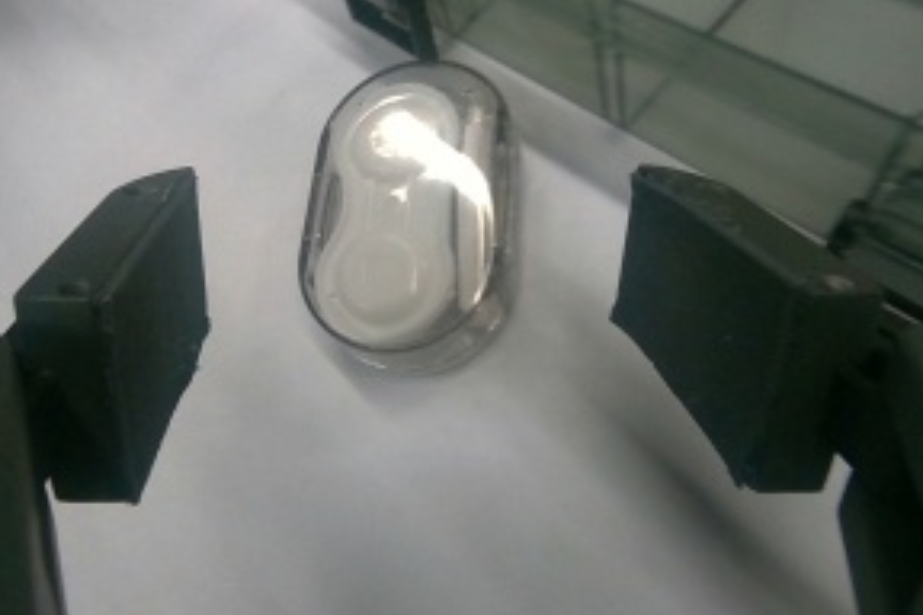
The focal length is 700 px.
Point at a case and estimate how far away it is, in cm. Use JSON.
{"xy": [408, 216], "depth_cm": 13.2}
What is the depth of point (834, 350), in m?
0.068
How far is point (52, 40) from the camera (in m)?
0.228
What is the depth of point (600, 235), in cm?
13.6
